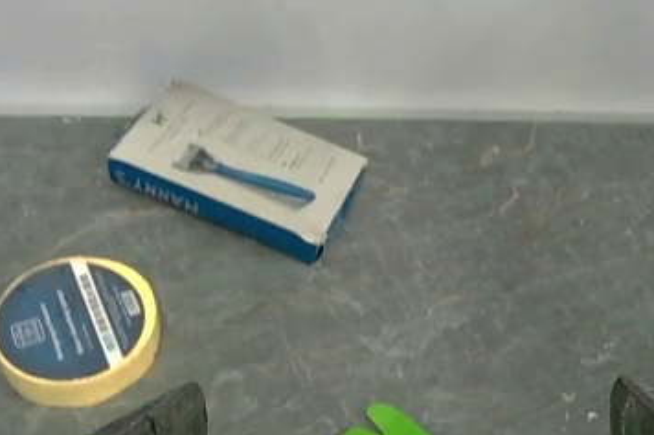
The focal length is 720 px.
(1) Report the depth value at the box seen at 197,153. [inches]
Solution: The camera is 23.8 in from the box seen at 197,153.
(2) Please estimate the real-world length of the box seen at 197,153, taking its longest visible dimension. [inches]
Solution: Approximately 7.6 in.
